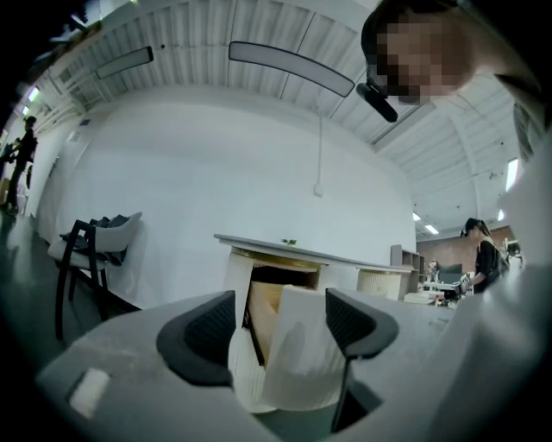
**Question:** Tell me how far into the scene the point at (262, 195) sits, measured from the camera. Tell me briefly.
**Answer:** It's about 0.933 metres away.

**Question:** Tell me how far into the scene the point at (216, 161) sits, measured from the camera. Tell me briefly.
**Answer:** It's about 0.888 metres away.

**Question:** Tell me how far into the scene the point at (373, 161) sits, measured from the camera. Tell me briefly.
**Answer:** It's about 1.472 metres away.

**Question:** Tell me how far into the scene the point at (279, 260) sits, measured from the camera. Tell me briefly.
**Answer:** It's about 0.343 metres away.

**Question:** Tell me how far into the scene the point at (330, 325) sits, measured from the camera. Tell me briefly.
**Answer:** It's about 0.092 metres away.

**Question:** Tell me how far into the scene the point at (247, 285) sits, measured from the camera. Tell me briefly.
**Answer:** It's about 0.358 metres away.

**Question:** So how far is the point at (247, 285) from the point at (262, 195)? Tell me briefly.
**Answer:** Approximately 0.694 metres.

